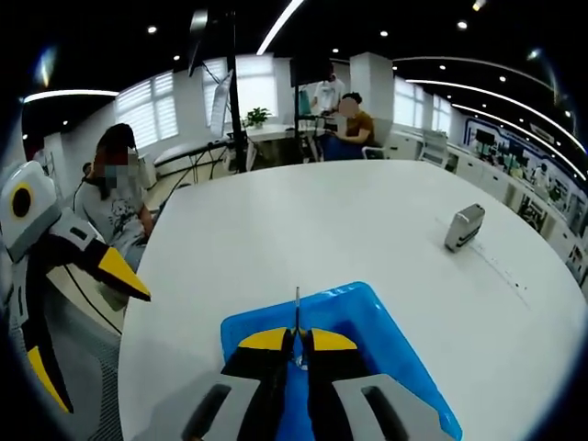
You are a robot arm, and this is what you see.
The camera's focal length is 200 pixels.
Prompt: Which is farther out, the point at <286, 76> or the point at <349, 347>?
Response: point at <286, 76>

Prompt: The point at <376, 188> or the tweezers near <296, 308>: which one is farther away from the camera?
Response: point at <376, 188>

Prompt: Check which of the point at <317, 152> and the point at <248, 93> is farther from the camera.
Response: point at <248, 93>

Prompt: Measure the tweezers near <296, 308> to the point at <349, 347>, straight line. (in meters) Number only.
Response: 0.06

Prompt: Checking: how far is the point at <355, 265> from my camera right now (meters)? Number only.
Response: 0.24

